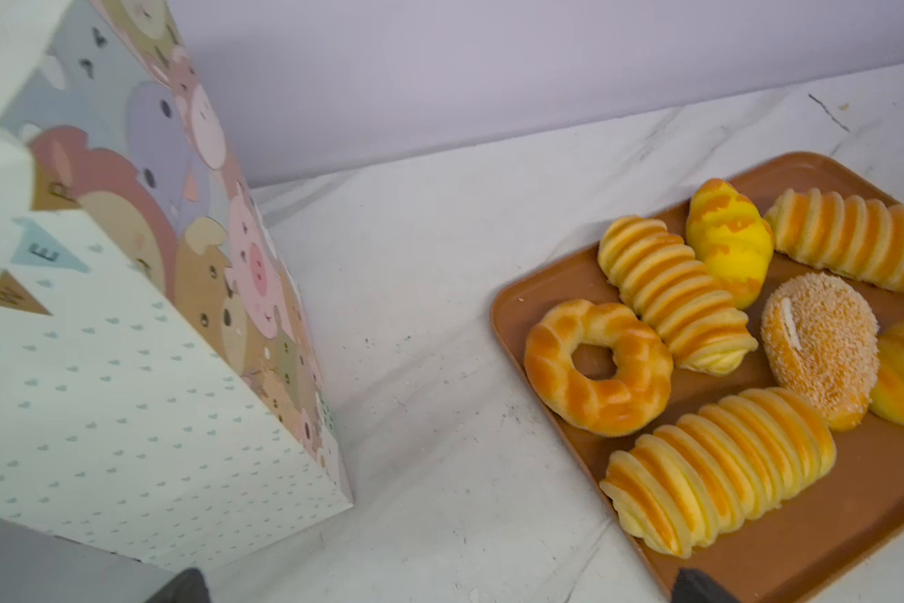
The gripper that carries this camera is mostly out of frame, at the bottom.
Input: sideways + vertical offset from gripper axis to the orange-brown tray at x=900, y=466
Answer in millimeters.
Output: 304 mm to the right, 120 mm down
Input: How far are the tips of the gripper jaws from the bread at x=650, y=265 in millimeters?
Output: 326 mm
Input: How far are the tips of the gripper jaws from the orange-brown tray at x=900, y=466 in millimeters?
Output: 368 mm
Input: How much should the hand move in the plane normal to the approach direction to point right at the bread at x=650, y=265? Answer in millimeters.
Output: 165 mm to the right, 27 mm down
